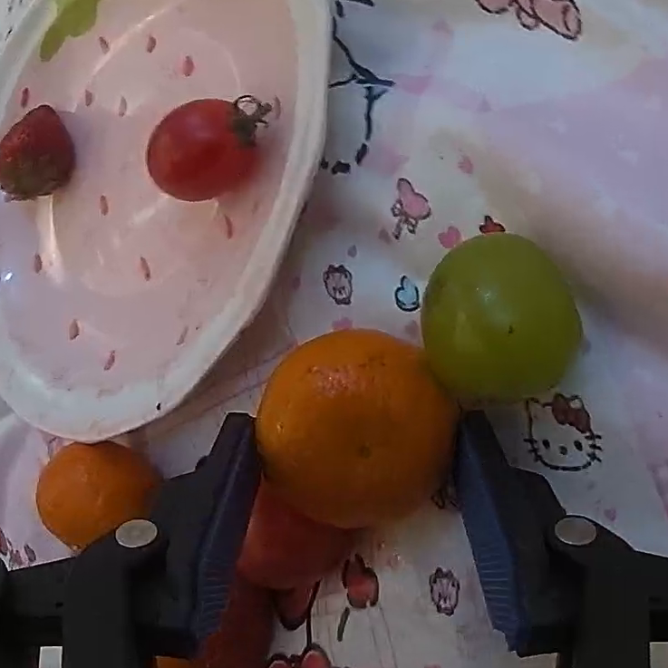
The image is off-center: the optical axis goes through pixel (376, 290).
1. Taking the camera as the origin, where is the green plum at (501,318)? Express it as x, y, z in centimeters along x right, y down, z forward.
(2.6, 0.6, 9.7)
